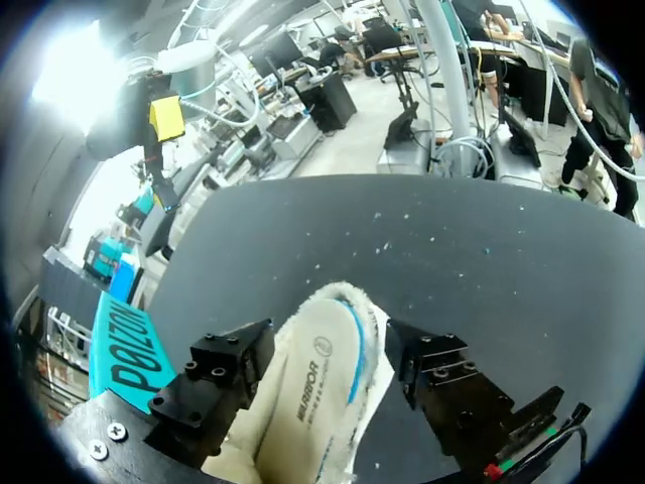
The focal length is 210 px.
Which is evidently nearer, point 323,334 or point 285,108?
point 323,334

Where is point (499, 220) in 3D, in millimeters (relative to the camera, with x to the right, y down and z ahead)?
(157, -26, 149)

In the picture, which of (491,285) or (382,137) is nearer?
(491,285)

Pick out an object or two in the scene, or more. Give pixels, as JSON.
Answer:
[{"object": "insole", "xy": [317, 379]}]

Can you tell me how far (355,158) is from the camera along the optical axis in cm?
155.1

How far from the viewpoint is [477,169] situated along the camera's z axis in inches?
29.46

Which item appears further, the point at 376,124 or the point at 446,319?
the point at 376,124

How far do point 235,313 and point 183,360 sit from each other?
0.502 feet

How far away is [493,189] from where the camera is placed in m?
0.17

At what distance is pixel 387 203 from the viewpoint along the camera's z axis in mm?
221

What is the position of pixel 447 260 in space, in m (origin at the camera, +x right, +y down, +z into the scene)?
(0.100, 0.010, 0.160)

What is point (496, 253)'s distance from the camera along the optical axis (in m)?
0.14

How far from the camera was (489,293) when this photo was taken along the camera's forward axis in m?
0.13

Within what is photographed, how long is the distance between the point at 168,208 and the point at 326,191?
0.650 feet

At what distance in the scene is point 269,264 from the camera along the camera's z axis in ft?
0.85

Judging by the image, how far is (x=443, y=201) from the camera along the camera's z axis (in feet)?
0.62

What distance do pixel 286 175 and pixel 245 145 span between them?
0.79m

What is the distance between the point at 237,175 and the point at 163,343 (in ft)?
8.74
